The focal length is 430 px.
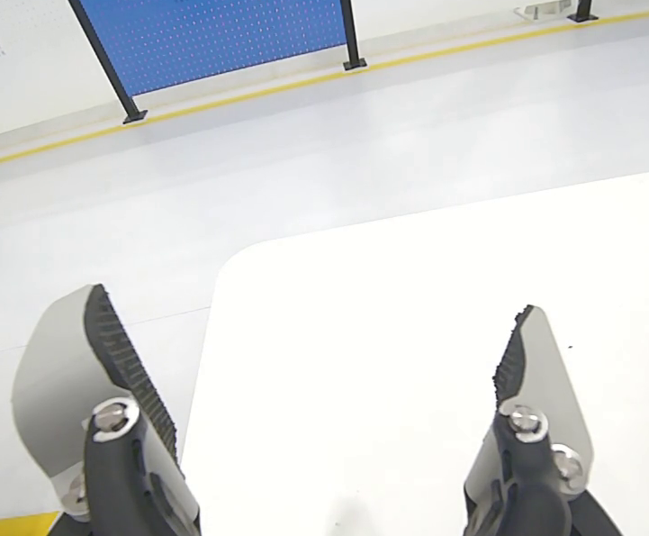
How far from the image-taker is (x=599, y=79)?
2.06m

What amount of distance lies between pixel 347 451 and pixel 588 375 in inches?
6.78

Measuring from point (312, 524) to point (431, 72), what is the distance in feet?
8.56

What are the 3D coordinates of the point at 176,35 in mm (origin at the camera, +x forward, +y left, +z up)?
(2489, 818, 1286)

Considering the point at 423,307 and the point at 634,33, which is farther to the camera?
the point at 634,33

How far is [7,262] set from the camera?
188.2 centimetres

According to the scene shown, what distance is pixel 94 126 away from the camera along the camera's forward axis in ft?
9.09

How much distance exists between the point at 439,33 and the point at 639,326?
282.0cm

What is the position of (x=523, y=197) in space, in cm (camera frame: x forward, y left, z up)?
(41.0, -19.0, 6.7)

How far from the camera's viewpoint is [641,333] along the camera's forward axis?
294 millimetres

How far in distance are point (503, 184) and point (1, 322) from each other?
195.0 cm

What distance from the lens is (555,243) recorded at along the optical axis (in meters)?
0.37

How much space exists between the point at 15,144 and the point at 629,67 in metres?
3.52

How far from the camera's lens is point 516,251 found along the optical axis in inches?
14.60

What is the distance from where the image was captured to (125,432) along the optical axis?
0.08 metres

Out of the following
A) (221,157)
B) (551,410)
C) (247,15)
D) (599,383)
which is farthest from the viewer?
(247,15)

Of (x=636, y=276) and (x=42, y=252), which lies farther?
(x=42, y=252)

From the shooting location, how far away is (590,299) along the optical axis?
323mm

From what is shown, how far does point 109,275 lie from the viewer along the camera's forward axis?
166.3 centimetres

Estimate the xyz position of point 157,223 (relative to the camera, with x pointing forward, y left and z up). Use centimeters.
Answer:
(185.5, 70.5, 18.4)

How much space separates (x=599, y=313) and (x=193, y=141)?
235.0cm

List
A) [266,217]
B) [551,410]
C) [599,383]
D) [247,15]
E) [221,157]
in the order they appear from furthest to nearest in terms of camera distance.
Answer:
[247,15] > [221,157] > [266,217] > [599,383] > [551,410]

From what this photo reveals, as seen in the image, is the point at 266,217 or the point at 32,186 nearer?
the point at 266,217
